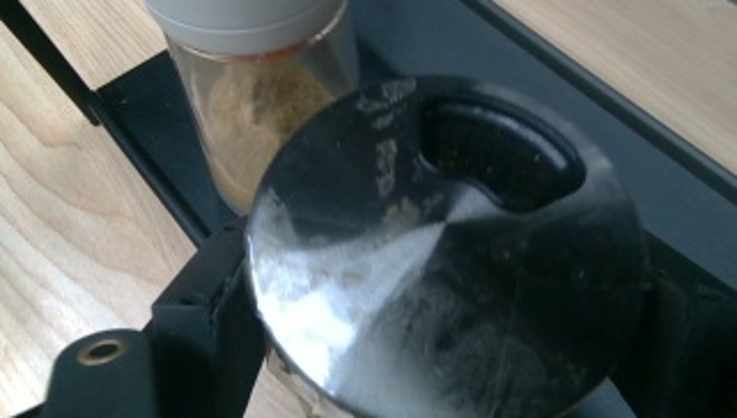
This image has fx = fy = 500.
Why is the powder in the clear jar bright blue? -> The powder in the clear jar is actually tan or light brown, not blue.
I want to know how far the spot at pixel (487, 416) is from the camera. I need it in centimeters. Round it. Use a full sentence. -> The range from the camera to the spot at pixel (487, 416) is 6 cm.
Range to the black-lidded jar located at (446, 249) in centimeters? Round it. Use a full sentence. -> The range from the camera to the black-lidded jar located at (446, 249) is 7 cm.
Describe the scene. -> A container with a shiny, smudged metallic lid is in the foreground, between dark gripper parts. Behind it, a clear jar with a pale lid holds tan powder on a dark surface. Light wood grain is visible around the dark surface.
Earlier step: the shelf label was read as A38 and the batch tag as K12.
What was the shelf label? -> The shelf label was read as A38.
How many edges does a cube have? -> A cube has 12 edges.
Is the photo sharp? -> No, the photo looks somewhat soft and grainy.
